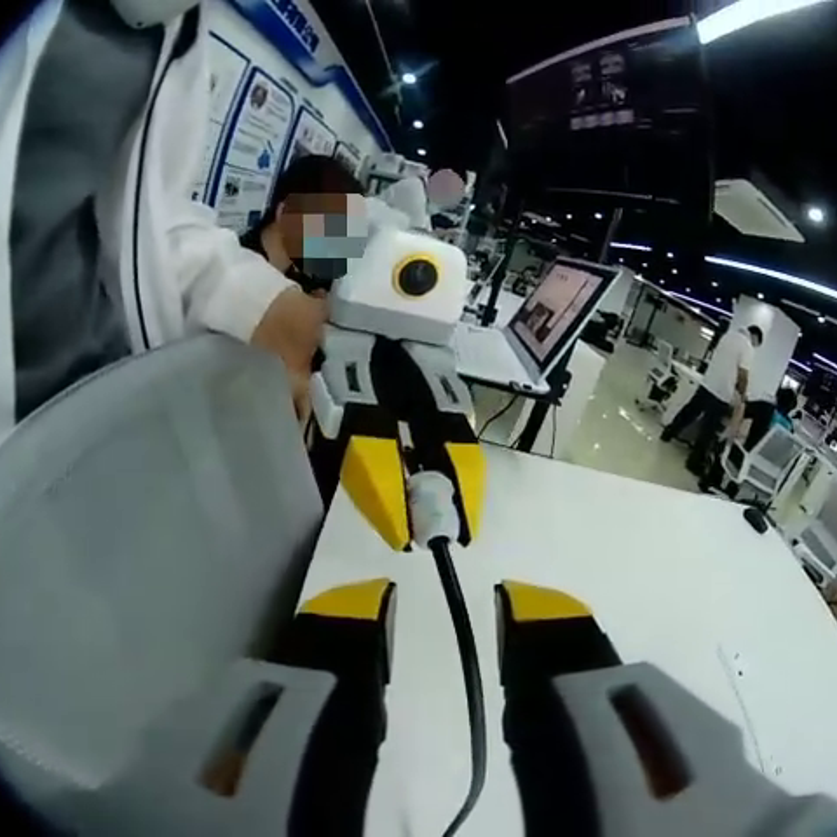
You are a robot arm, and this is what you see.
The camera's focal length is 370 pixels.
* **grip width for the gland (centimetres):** 2
